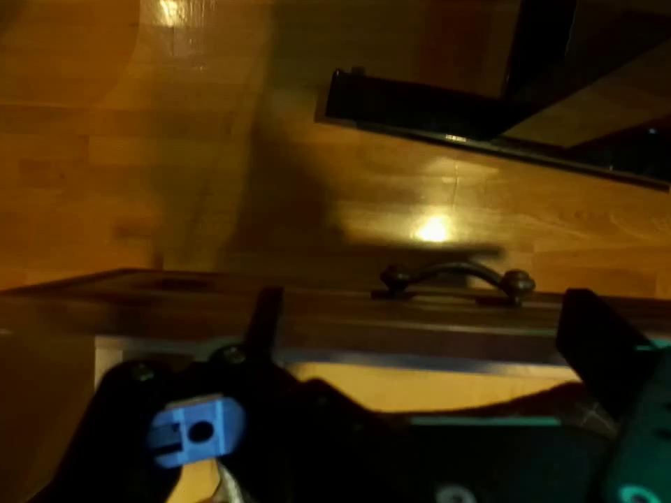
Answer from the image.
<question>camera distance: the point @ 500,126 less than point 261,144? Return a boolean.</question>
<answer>True</answer>
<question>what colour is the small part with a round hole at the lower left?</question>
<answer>Blue</answer>
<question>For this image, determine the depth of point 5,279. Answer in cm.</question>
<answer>97.1</answer>
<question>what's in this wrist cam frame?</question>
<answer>A view down over an open wooden drawer with a handle on its front, a shiny wood floor beyond it, a dark piece of furniture at top right, and the gripper along the bottom.</answer>
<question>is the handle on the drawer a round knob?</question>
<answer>No, it's a curved bar handle.</answer>
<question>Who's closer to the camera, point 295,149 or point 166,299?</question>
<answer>point 166,299</answer>
